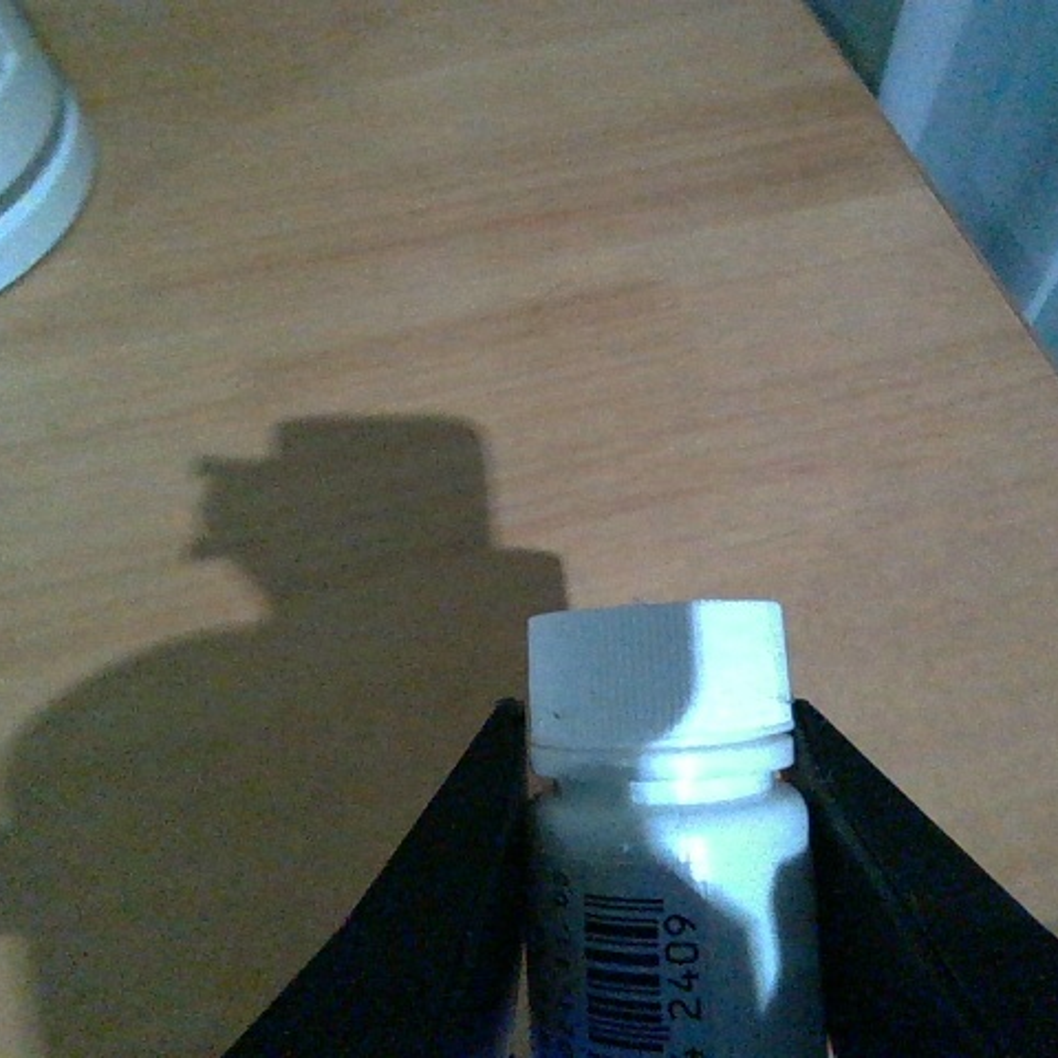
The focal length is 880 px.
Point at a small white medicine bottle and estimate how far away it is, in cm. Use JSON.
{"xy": [671, 915], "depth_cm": 7.3}
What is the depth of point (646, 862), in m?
0.074
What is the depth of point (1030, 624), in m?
0.190
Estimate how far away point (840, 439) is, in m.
0.215
